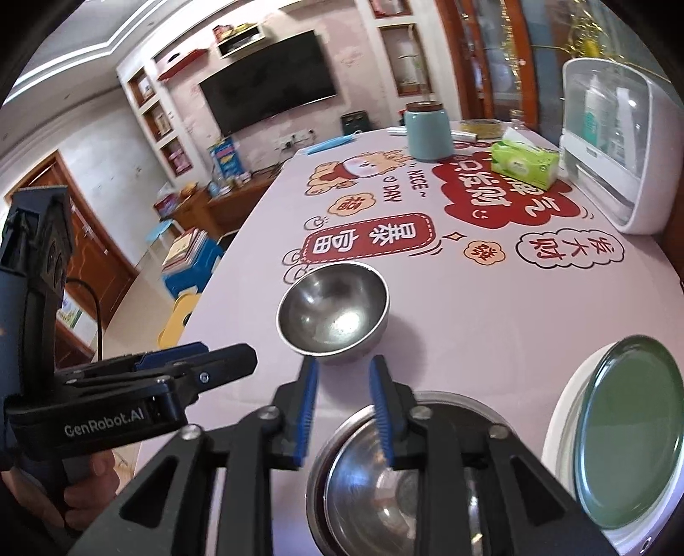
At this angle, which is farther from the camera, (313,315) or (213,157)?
(213,157)

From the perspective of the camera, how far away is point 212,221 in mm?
2166

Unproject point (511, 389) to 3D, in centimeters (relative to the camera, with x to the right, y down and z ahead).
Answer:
(15.2, 8.5, 19.1)

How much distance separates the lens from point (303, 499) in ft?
0.579

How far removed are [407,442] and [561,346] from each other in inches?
9.52

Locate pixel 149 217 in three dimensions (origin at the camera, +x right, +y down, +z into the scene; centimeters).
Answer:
(-265.7, -105.8, 276.2)

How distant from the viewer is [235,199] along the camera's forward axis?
2.021 metres

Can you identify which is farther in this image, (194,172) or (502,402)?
(194,172)

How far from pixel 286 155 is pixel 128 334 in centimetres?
221.7

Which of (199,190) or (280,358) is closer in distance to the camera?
(280,358)

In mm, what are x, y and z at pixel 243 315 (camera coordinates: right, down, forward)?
(-142, 29, 354)

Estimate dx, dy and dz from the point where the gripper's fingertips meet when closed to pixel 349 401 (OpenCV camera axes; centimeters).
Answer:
(0.4, 6.4, 10.4)

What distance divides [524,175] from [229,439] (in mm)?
559

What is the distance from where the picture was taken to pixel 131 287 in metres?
2.451

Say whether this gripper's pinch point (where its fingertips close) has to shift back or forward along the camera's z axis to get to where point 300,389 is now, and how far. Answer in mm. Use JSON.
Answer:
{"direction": "back", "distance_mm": 36}

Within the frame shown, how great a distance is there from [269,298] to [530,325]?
1.088 feet

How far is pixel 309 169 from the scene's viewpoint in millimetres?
679

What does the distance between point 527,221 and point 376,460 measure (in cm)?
38.9

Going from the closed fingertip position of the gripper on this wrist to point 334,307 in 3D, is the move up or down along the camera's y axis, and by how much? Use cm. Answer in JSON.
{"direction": "up", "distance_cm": 2.3}

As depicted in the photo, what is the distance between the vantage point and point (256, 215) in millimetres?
570

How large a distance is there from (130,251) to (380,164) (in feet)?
11.258

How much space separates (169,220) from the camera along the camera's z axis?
192.5 cm

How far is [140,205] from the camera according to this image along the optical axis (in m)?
2.591

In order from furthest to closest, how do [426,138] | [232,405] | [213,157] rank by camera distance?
[213,157] > [426,138] > [232,405]

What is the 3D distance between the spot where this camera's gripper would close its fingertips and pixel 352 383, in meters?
0.126

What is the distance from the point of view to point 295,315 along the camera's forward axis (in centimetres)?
26.3

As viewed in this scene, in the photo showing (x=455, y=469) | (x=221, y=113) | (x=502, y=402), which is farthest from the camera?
(x=221, y=113)
